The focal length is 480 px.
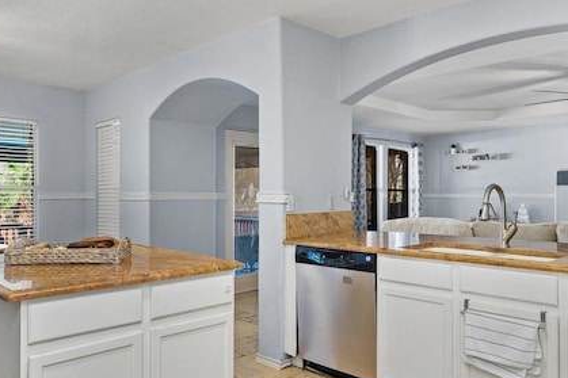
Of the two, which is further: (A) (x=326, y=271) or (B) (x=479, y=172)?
(B) (x=479, y=172)

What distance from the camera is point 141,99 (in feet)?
15.7

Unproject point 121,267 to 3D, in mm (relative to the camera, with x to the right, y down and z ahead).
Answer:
(-706, 341, 2034)

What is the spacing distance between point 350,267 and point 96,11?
244cm

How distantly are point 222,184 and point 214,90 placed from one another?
52.4 inches

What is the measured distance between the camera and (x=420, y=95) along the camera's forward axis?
6.82 metres

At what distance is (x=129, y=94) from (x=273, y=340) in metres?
2.98

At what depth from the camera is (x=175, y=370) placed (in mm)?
1986

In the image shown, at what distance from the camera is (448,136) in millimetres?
9934

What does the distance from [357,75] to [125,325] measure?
2755 millimetres

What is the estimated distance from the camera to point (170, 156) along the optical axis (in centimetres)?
489

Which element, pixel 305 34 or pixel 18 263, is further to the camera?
pixel 305 34

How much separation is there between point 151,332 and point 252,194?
405 centimetres

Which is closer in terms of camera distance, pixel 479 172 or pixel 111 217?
pixel 111 217

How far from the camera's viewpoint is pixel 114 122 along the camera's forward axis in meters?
5.21

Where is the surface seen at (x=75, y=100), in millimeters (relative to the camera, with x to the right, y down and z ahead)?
(-2512, -1059, 5644)

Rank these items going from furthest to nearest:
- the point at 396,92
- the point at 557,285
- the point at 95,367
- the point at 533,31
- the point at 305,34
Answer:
1. the point at 396,92
2. the point at 305,34
3. the point at 533,31
4. the point at 557,285
5. the point at 95,367

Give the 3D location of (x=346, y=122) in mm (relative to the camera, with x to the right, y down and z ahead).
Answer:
(505, -547, 4073)

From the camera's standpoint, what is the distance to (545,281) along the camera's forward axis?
2395mm

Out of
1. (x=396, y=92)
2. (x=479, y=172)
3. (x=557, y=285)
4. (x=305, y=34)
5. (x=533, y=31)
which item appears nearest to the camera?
(x=557, y=285)

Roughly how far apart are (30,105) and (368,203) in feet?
19.0

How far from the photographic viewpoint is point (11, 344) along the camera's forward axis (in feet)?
5.34

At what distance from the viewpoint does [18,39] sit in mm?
3812
